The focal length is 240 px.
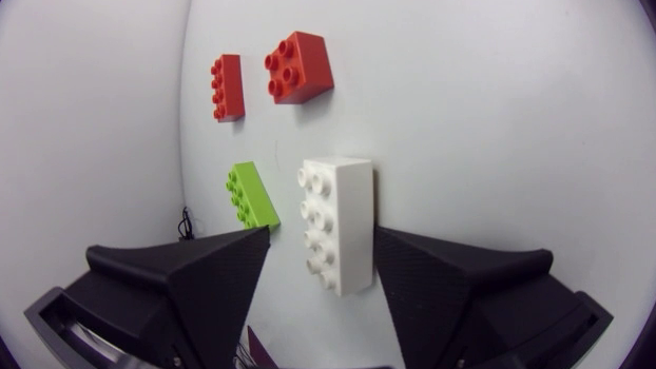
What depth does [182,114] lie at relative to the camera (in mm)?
519

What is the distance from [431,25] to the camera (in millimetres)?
71

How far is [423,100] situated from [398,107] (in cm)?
1.2

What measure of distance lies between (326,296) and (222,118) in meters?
0.180

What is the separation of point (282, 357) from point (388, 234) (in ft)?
1.084

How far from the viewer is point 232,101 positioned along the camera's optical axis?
197 mm

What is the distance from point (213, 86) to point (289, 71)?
138mm

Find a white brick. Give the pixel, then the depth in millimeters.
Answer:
(338, 225), 99 millimeters

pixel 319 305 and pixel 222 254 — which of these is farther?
pixel 319 305

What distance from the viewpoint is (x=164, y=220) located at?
0.729 meters

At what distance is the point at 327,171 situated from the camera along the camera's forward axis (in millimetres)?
98

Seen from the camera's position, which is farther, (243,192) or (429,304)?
(243,192)

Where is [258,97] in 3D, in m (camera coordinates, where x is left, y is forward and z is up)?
(0.057, 0.182, 0.071)

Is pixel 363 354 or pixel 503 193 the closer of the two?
pixel 503 193

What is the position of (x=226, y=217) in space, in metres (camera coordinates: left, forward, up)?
(0.146, 0.322, -0.050)

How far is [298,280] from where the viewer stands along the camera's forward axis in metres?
0.188

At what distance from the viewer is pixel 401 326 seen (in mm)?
87

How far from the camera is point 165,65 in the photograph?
473 mm
